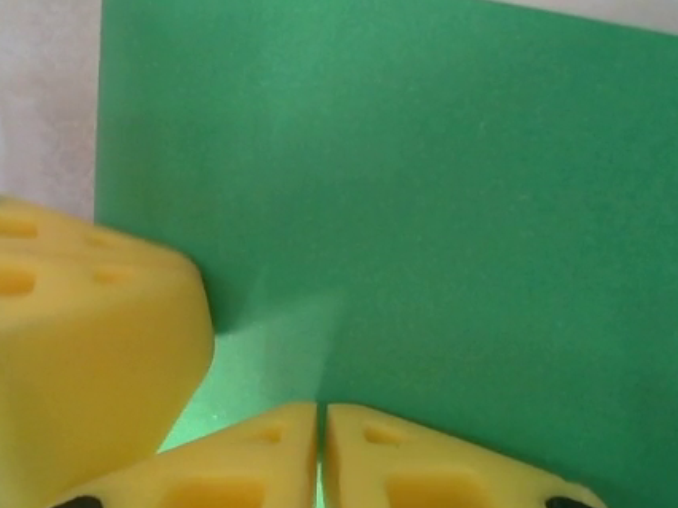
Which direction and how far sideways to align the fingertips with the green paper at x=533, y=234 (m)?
Right 0.022 m.
